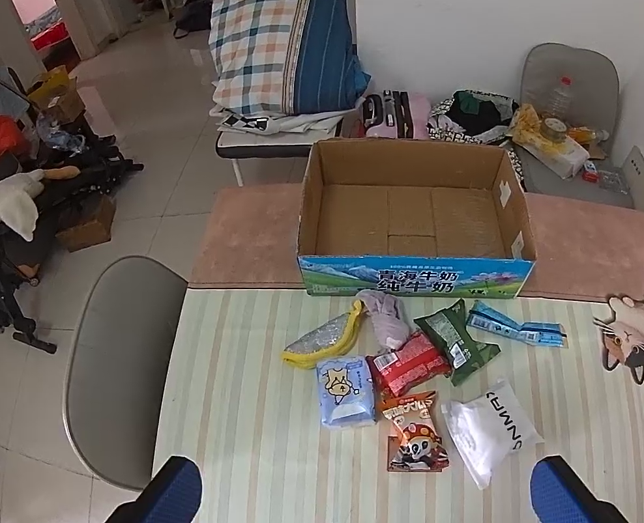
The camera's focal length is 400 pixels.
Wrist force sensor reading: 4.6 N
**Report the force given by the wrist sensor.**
4.6 N

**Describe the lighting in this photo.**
The room is evenly lit with soft light and no harsh shadows on the table.

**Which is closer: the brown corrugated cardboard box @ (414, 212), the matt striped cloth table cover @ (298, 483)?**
the matt striped cloth table cover

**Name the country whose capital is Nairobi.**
Kenya

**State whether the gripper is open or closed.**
The gripper is open, with its two blue-padded fingers wide apart.

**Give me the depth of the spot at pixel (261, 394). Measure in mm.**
Approximately 544 mm.

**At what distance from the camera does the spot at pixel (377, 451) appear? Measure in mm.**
Approximately 480 mm.

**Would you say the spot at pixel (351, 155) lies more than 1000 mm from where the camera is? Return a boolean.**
false

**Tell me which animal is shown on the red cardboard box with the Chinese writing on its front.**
The box's front is blue and green, not red.

